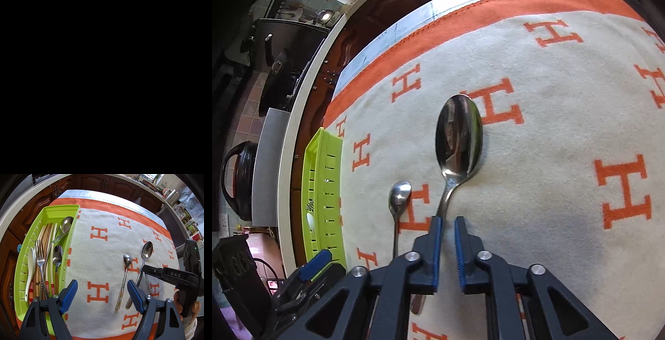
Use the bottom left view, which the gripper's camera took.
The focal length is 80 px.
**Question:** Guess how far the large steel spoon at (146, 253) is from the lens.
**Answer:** 209 mm

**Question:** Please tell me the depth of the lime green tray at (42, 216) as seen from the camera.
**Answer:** 151 mm

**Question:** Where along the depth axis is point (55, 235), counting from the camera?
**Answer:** 171 mm

